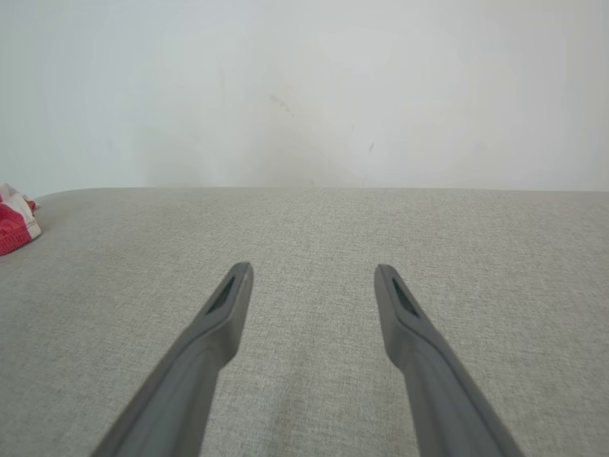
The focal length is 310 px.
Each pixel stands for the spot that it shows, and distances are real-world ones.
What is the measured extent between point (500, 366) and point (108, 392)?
209 millimetres

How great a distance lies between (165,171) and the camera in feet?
2.262

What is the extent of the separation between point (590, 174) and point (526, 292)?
1.449 feet

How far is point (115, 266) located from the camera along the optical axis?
0.886 feet

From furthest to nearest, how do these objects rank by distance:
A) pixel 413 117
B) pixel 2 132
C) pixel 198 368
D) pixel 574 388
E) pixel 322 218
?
1. pixel 2 132
2. pixel 413 117
3. pixel 322 218
4. pixel 574 388
5. pixel 198 368

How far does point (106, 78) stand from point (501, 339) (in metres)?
0.749

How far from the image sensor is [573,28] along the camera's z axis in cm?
38.8

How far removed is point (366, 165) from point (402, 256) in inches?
14.08

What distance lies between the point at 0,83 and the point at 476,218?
0.980 m

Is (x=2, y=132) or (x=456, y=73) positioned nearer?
(x=456, y=73)

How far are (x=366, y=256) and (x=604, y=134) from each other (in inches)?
18.86

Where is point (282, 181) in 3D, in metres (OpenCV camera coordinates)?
(-0.045, -0.092, 0.619)

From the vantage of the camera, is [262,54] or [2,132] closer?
[262,54]

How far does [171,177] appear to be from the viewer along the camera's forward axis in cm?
69.2

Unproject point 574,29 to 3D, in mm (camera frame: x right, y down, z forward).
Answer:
(362, -267, 388)

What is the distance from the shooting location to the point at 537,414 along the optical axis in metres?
0.135

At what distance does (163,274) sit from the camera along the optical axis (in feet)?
0.822

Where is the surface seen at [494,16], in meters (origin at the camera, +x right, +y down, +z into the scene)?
(0.258, -0.289, 0.404)

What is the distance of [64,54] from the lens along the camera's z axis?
60.3 cm

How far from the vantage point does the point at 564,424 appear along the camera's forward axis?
0.130 metres

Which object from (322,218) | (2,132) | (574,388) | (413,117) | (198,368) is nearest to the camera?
(198,368)

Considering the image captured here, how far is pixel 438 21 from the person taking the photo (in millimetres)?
425
